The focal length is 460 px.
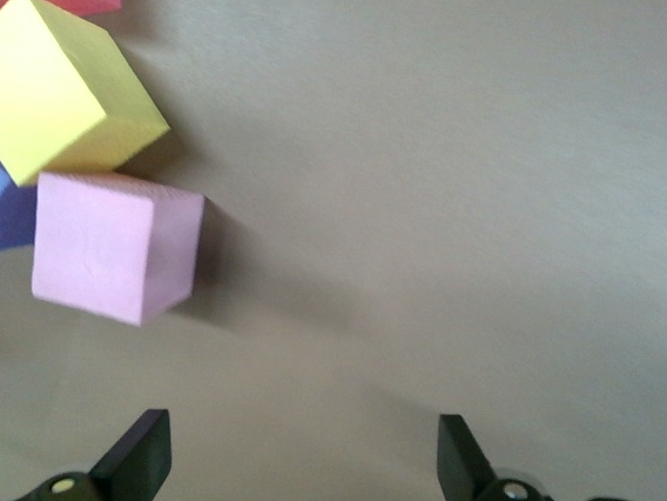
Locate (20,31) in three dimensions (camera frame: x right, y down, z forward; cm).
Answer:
(-14.0, -9.8, 20.5)

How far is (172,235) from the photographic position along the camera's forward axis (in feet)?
0.779

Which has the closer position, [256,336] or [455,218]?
[455,218]

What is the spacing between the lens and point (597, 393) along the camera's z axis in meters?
0.259

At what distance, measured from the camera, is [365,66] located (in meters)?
0.244

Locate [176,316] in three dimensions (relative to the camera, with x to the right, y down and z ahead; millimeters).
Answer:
(-99, 42, 286)

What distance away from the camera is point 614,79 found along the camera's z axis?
229 millimetres

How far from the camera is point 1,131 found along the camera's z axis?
0.702 feet

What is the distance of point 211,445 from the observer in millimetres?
299

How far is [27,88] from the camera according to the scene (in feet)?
0.685

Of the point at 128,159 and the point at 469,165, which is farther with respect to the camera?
the point at 128,159

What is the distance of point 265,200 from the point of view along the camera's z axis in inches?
10.41

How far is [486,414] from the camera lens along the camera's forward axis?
0.270 m

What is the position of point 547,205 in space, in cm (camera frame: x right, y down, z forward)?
(11.5, -2.4, 24.4)

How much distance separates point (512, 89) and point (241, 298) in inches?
7.51

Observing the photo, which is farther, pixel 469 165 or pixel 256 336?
pixel 256 336

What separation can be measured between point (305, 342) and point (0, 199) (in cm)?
17.7

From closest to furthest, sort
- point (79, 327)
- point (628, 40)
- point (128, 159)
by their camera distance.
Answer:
point (628, 40) → point (128, 159) → point (79, 327)

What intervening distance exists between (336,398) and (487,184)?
0.155 m

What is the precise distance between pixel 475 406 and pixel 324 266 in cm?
12.3

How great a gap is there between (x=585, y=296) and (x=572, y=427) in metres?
0.080

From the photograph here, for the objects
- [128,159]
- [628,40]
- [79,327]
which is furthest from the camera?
[79,327]

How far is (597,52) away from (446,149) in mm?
86
